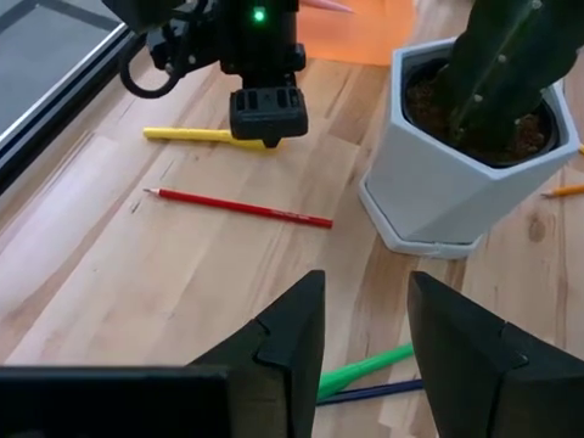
Along the tool axis, the dark pencil at [370, 392] sits beyond the tool tip by 13.8 cm.
